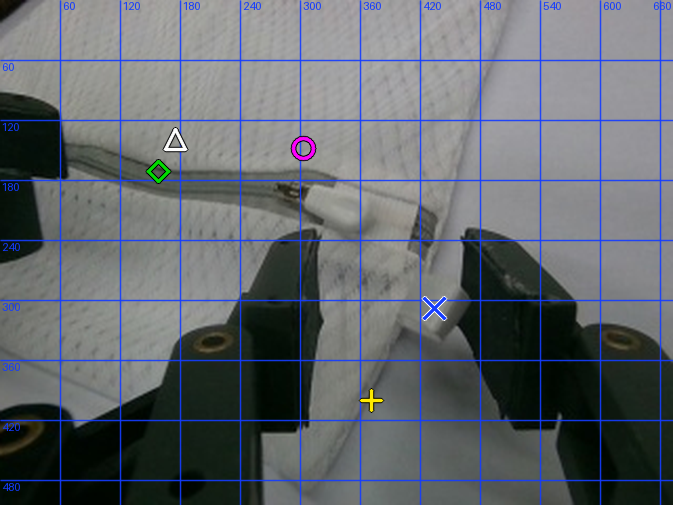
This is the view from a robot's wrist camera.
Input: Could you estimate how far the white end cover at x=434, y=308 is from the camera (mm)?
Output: 92 mm
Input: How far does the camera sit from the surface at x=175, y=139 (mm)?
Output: 189 mm
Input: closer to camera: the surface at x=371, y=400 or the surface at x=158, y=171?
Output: the surface at x=371, y=400
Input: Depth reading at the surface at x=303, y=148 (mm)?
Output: 163 mm
